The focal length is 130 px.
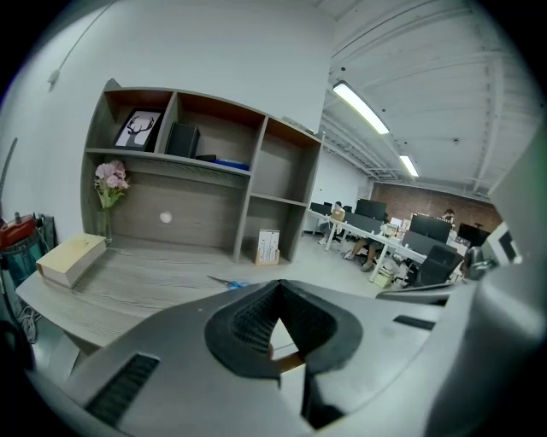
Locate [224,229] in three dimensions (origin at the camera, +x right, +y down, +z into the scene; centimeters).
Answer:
(-22.6, 4.6, 54.8)

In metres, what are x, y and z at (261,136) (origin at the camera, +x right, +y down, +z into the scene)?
(-0.047, -0.269, 0.382)

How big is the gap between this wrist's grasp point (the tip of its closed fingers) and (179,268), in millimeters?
410

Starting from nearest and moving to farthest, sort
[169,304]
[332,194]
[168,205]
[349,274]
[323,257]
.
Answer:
1. [169,304]
2. [168,205]
3. [349,274]
4. [323,257]
5. [332,194]

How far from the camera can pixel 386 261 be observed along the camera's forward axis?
1728 millimetres

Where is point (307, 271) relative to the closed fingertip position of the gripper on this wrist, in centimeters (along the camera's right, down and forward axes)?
(13.0, 17.8, 42.0)

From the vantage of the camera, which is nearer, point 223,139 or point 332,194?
point 223,139

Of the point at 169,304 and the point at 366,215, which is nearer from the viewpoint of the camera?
the point at 169,304

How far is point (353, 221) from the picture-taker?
2297 mm

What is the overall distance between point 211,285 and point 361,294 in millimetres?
1930

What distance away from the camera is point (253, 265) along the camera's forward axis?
0.487m

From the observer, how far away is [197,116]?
37.7cm

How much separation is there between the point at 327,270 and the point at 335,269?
179 millimetres

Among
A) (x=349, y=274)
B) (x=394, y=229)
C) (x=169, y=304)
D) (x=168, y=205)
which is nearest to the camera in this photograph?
(x=169, y=304)

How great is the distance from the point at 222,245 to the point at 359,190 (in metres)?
5.197

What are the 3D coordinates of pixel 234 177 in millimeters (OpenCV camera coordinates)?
(-162, -166, 486)

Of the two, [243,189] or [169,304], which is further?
[243,189]

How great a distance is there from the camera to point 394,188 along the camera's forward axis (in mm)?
3594

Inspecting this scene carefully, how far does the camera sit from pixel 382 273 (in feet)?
5.427

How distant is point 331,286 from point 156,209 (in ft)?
6.277

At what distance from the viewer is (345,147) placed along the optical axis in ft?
10.502

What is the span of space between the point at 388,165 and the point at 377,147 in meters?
1.127

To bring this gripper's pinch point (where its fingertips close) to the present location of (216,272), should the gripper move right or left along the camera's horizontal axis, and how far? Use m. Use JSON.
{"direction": "left", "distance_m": 0.202}

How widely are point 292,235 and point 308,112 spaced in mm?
629

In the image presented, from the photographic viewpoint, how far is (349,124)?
6.942 ft

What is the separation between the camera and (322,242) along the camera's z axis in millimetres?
3225

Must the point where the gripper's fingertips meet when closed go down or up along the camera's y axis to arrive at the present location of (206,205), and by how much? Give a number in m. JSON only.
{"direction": "up", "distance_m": 0.109}
